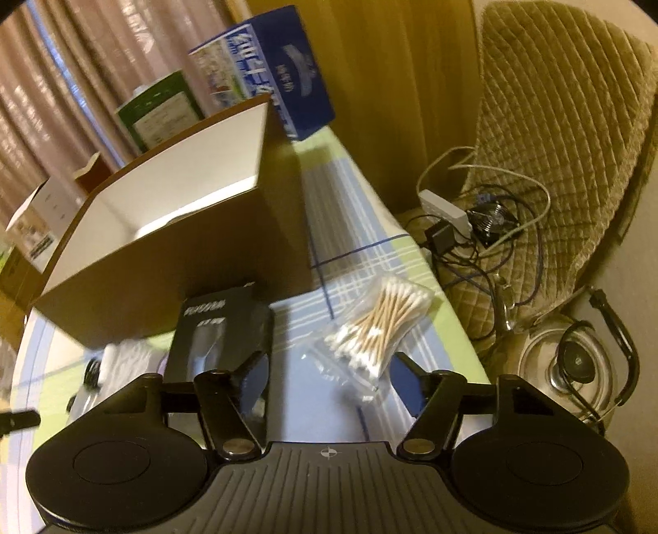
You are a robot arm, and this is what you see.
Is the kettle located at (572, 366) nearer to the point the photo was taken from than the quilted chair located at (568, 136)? yep
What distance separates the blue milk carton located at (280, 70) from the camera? About 37.6 centimetres from the camera.
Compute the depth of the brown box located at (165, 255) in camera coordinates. 22.1 centimetres or so.
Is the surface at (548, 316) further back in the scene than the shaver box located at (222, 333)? yep
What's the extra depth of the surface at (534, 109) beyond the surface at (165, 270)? Around 19.0 centimetres, I think.
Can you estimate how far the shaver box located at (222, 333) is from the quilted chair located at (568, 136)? Estimated: 60.2 centimetres.
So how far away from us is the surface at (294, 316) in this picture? It's about 27.2 centimetres away.
